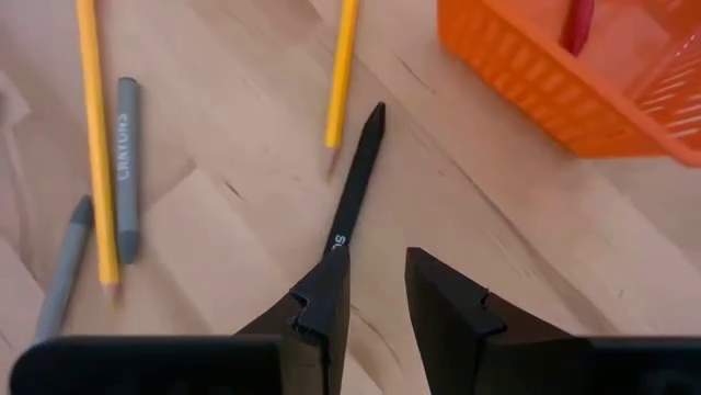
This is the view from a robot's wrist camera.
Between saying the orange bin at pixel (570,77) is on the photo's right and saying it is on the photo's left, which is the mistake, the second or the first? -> The second.
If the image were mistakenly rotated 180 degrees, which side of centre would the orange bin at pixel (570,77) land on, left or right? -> Left.
